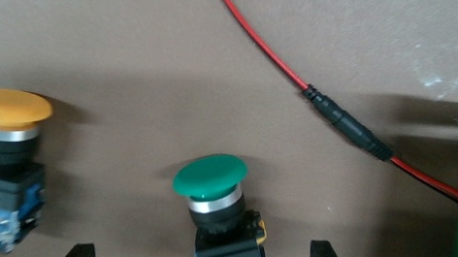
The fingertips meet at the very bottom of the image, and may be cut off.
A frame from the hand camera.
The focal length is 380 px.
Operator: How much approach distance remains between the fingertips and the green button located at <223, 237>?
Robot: The green button located at <223, 237>: 0.025 m.
